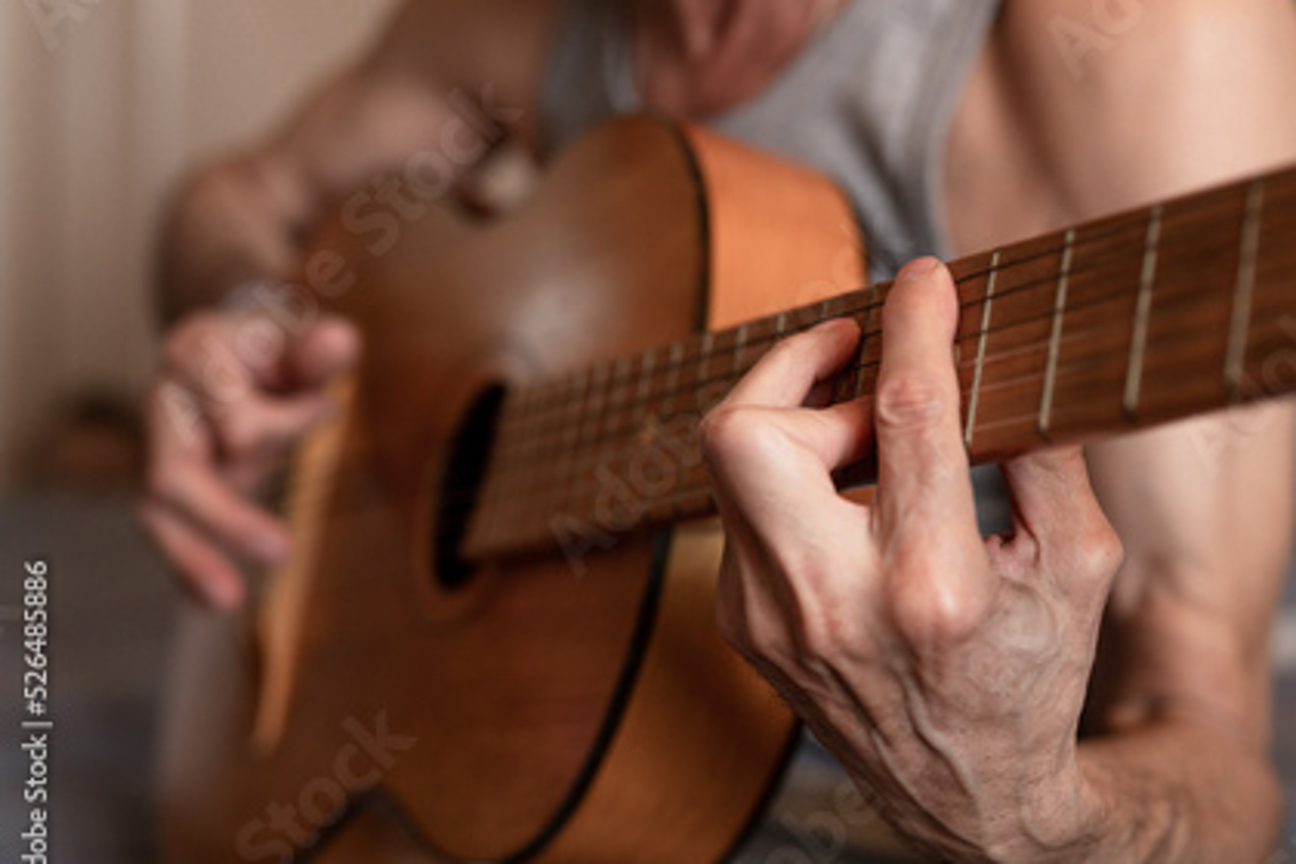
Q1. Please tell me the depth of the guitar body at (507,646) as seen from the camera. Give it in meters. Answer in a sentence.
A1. In camera coordinates, the guitar body at (507,646) has a depth of 0.935 meters.

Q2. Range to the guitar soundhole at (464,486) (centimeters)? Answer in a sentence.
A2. The range from the camera to the guitar soundhole at (464,486) is 102.1 centimeters.

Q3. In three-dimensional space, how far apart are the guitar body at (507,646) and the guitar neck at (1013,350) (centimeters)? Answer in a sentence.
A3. A straight line from the guitar body at (507,646) to the guitar neck at (1013,350) would be 28.9 centimeters long.

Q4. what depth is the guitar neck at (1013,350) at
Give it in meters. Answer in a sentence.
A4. Along the camera's viewing axis, the guitar neck at (1013,350) is 0.727 meters out.

